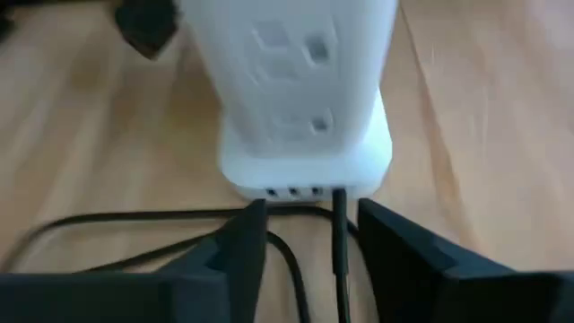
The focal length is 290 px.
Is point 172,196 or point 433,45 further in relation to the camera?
point 433,45

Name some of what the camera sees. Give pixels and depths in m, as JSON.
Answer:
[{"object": "black USB plug", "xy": [338, 199], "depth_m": 0.126}]

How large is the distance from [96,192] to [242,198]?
86 mm

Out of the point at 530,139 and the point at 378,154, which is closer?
the point at 378,154

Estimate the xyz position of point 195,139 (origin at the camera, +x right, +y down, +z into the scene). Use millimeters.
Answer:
(-54, -13, 174)

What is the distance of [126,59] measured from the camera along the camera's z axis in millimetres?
219

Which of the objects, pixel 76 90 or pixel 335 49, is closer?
pixel 335 49

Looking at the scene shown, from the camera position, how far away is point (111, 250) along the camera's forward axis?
0.14m

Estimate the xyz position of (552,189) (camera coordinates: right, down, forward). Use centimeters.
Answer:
(12.4, 1.3, 13.5)

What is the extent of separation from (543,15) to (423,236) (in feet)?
0.70

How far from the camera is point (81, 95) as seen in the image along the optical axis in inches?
8.06

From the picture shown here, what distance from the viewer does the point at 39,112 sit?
201mm

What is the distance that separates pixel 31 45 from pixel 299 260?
11.17 inches

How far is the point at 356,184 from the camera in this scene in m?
0.12

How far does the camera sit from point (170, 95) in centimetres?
19.5

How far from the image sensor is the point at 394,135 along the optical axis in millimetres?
160

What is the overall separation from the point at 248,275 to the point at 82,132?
173 mm

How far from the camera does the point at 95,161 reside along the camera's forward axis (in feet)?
0.57
